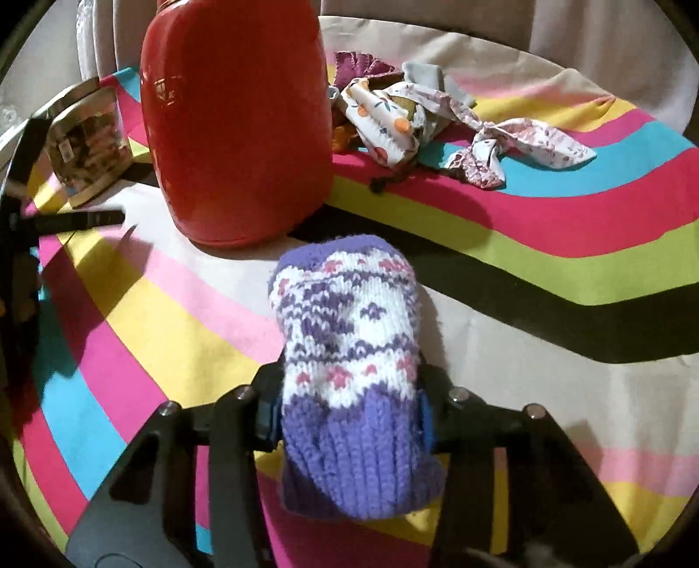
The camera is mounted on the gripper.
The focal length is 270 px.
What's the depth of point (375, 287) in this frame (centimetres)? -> Maybe 10.5 centimetres.
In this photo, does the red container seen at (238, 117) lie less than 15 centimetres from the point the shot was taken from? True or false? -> True.
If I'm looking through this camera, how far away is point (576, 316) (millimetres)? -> Estimated at 136 millimetres.
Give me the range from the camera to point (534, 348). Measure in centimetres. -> Somewhere near 12.5 centimetres.
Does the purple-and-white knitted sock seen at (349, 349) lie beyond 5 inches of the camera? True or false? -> False.
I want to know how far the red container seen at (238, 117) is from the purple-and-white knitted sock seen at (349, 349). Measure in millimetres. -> It comes to 123 millimetres.
